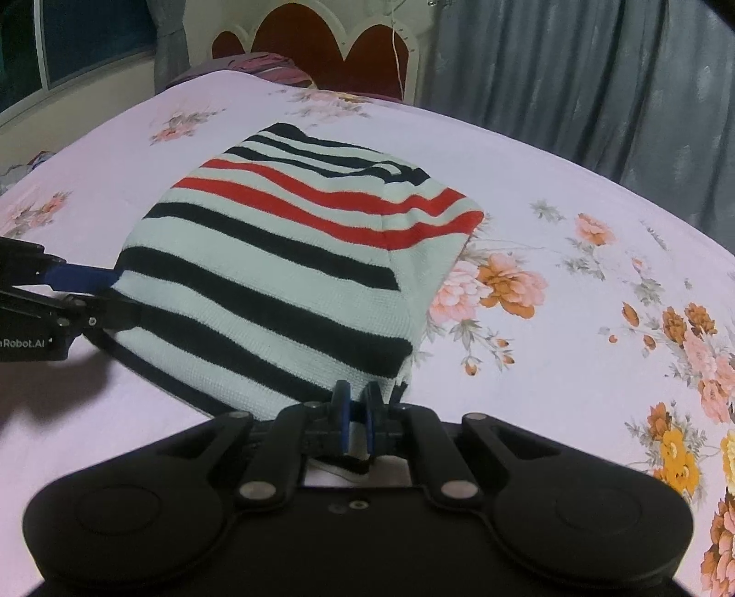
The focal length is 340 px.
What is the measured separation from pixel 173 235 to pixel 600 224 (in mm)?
416

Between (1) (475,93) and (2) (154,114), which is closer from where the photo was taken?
(2) (154,114)

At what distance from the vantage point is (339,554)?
42 millimetres

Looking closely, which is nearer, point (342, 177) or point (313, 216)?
point (313, 216)

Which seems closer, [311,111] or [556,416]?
[556,416]

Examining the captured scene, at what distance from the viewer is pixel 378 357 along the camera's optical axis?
0.17m

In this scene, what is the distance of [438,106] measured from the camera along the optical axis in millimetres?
1308

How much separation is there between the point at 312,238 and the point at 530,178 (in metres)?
0.32

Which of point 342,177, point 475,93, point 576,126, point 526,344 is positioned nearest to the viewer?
point 526,344

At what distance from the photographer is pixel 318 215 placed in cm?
21.5

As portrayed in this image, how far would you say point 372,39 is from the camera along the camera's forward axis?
48.70 inches

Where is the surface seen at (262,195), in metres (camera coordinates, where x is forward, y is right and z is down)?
(0.220, -0.066, -0.081)

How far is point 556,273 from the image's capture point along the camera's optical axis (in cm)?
24.9

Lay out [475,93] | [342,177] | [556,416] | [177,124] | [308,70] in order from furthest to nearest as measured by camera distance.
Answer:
[308,70]
[475,93]
[177,124]
[342,177]
[556,416]

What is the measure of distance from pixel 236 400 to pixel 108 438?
84 mm

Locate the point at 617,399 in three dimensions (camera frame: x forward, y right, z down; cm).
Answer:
(17.1, 17.1, 5.8)

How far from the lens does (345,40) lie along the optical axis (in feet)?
4.21

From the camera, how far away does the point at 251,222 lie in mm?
199

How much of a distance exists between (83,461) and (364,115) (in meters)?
0.52

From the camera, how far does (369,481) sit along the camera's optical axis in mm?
138

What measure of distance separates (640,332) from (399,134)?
1.204 ft

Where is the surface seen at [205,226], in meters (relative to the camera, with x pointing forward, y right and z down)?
(0.192, -0.095, -0.053)

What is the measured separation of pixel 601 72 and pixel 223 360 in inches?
61.66
